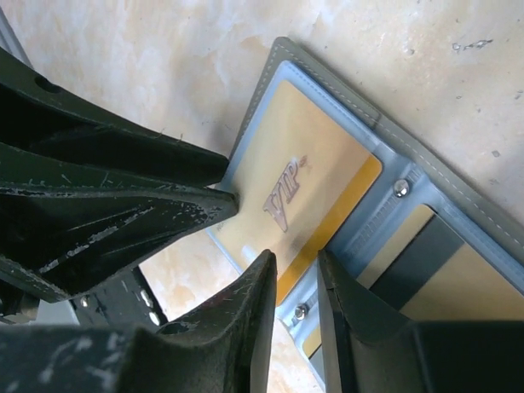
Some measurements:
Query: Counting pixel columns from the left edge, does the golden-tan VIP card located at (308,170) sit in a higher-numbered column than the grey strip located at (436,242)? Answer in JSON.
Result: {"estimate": "no"}
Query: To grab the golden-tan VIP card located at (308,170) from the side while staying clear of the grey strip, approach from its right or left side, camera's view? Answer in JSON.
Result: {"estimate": "left"}
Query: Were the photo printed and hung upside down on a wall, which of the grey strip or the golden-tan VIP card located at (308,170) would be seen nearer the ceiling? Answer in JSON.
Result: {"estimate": "the grey strip"}
